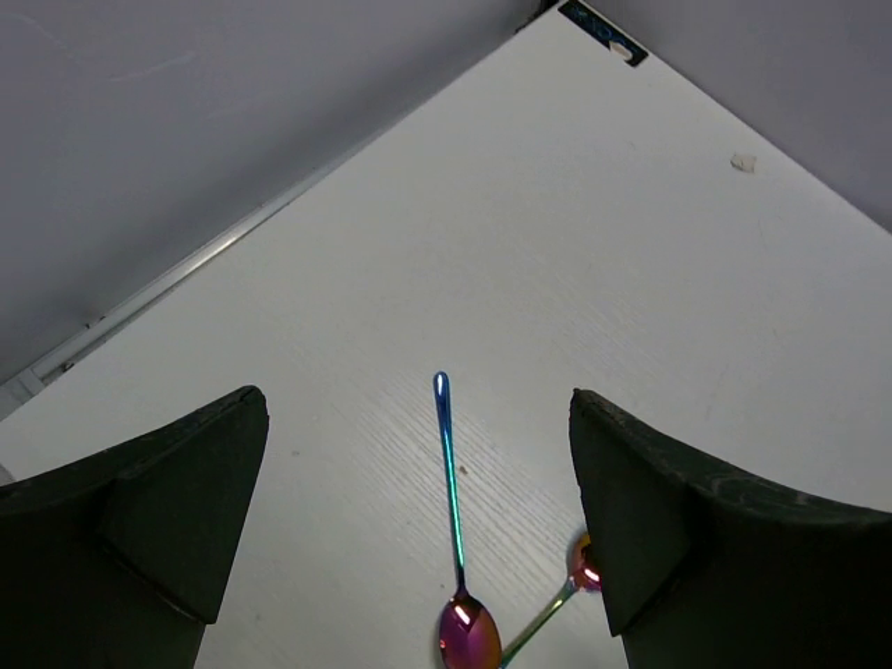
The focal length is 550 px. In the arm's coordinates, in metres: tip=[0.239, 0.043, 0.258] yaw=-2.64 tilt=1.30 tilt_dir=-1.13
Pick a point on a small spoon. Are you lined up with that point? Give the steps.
Small spoon: pixel (468, 634)
Spot straight below the gripper: (353, 507)
Gap right in the picture ≈ 0.075 m
Gap up in the picture ≈ -0.078 m
Picture right, in the arm's axes = (cos(yaw), sin(yaw)) = (cos(-2.64), sin(-2.64)) = (-0.877, -0.481)
Picture up, in the arm's axes = (-sin(yaw), cos(yaw)) = (0.481, -0.877)
Move = gap right · picture right + gap up · picture up = 0.075 · (-0.877, -0.481) + (-0.078) · (0.481, -0.877) = (-0.103, 0.032) m
Goal = tip + move = (0.239, 0.043) + (-0.103, 0.032) = (0.136, 0.075) m
Distance to move = √((-0.103)² + 0.032²) = 0.108 m
Lined up (within 0.02 m)? 0.108 ≥ 0.02, so no
